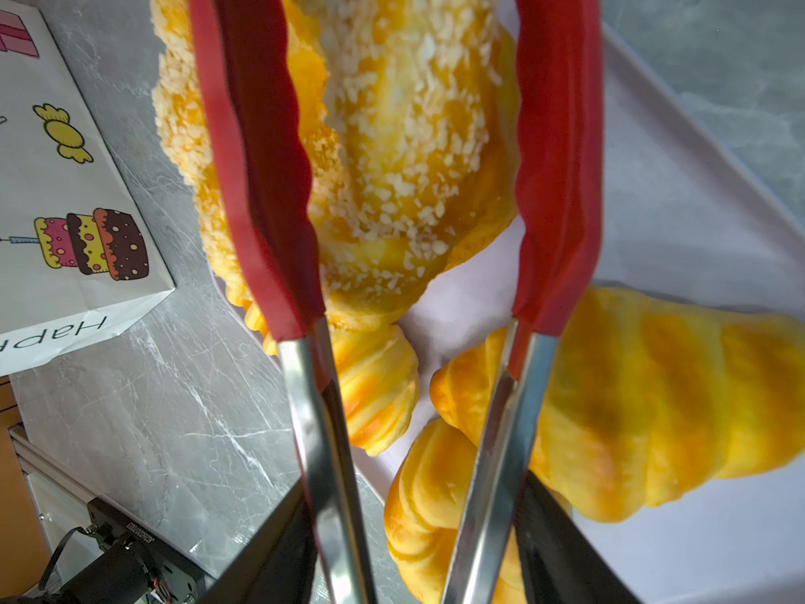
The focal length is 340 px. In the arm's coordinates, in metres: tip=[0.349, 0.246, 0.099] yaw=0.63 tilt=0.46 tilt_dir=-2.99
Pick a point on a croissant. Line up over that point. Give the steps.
Croissant: pixel (689, 395)
Where the gripper would land: (469, 398)
Gap right in the picture: about 0.068 m
Gap up in the picture: about 0.021 m
Picture right, in the arm's axes = (cos(yaw), sin(yaw)) = (cos(0.63), sin(0.63)) = (0.808, 0.589)
Picture up, in the arm's axes = (-sin(yaw), cos(yaw)) = (-0.589, 0.808)
Move = gap right * picture right + gap up * picture up = 0.068 * (0.808, 0.589) + 0.021 * (-0.589, 0.808) = (0.043, 0.057) m
New position = tip + move = (0.349, 0.246) + (0.043, 0.057) = (0.392, 0.303) m
Distance to move = sqrt(0.043^2 + 0.057^2) = 0.071 m
Lined up already (within 0.02 m)? 0.071 >= 0.02, so no
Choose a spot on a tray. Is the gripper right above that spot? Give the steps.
Tray: pixel (803, 533)
Where the gripper would land: (469, 398)
Gap right in the picture: about 0.127 m
Gap up in the picture: about -0.044 m
Picture right, in the arm's axes = (cos(yaw), sin(yaw)) = (cos(0.63), sin(0.63)) = (0.808, 0.589)
Picture up, in the arm's axes = (-sin(yaw), cos(yaw)) = (-0.589, 0.808)
Move = gap right * picture right + gap up * picture up = 0.127 * (0.808, 0.589) + (-0.044) * (-0.589, 0.808) = (0.129, 0.039) m
New position = tip + move = (0.349, 0.246) + (0.129, 0.039) = (0.478, 0.285) m
Distance to move = sqrt(0.129^2 + 0.039^2) = 0.135 m
Lined up (within 0.02 m)? 0.135 >= 0.02, so no
